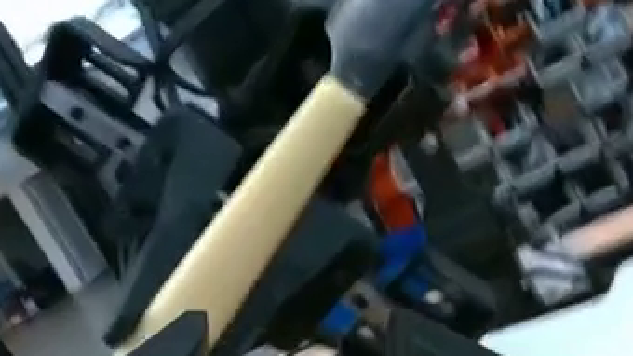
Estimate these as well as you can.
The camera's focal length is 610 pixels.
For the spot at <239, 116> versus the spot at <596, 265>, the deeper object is the spot at <596, 265>.
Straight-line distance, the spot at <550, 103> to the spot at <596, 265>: 168.0 centimetres.
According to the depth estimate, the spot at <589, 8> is 212.7 centimetres from the camera.
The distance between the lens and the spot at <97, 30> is 22.3 centimetres.
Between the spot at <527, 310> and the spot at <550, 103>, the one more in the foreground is the spot at <527, 310>.
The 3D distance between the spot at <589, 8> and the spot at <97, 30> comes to 218.0 centimetres.
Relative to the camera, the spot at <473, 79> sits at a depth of 226.1 centimetres.
